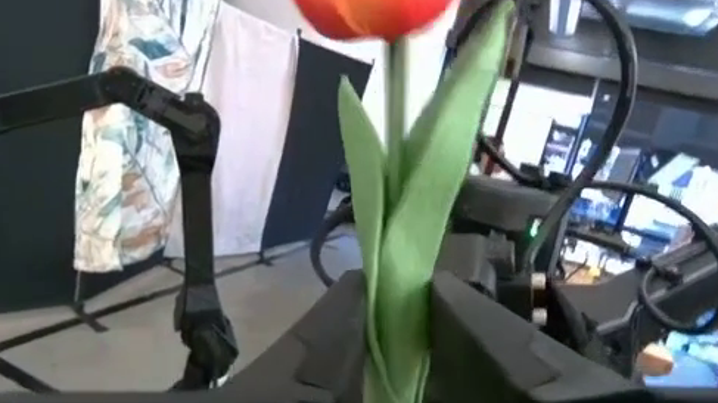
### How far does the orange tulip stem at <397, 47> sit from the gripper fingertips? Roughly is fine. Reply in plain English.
From the fingertips, the distance to the orange tulip stem at <397, 47> comes to 2 inches.

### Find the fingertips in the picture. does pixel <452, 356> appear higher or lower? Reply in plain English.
Pixel <452, 356> is lower in the picture.

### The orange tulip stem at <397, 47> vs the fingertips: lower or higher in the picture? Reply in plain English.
The orange tulip stem at <397, 47> is higher in the picture.

